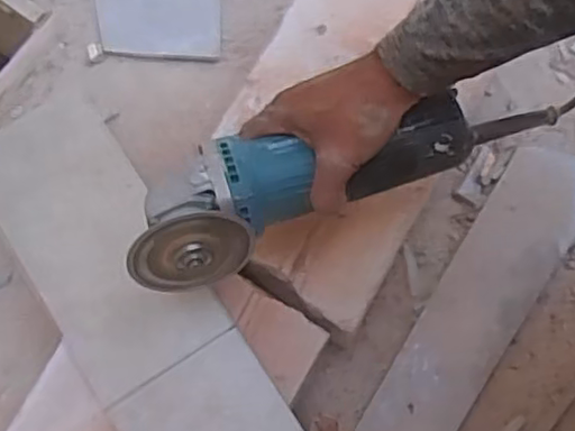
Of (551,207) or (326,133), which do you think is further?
(551,207)

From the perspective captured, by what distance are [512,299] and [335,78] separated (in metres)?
0.305

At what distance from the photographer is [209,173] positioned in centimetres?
49.8

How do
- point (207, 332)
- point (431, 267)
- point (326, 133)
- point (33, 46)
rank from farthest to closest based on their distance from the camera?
point (33, 46) → point (431, 267) → point (207, 332) → point (326, 133)

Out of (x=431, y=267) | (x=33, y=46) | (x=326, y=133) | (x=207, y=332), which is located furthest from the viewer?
(x=33, y=46)

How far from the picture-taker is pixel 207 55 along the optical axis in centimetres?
76.1

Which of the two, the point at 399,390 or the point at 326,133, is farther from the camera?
the point at 399,390

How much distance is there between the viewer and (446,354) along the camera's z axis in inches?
25.37

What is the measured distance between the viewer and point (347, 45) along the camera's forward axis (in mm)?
679

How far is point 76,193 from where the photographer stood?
63.0 centimetres

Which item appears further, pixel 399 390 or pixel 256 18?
pixel 256 18

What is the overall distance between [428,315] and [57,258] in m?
0.339

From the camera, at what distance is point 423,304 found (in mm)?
669

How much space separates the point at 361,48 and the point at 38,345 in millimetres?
418

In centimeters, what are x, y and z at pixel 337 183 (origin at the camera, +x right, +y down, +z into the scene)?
(3.4, -2.1, 48.9)

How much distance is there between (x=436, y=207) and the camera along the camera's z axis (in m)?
0.705

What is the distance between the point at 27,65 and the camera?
755mm

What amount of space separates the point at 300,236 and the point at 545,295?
243mm

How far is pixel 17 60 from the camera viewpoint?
0.750 metres

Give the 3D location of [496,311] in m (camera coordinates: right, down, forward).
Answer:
(0.197, 0.091, 0.657)

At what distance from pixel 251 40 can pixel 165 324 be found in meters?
0.333

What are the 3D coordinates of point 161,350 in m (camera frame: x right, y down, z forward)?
(-0.106, 0.114, 0.587)

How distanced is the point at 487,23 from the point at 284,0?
381mm
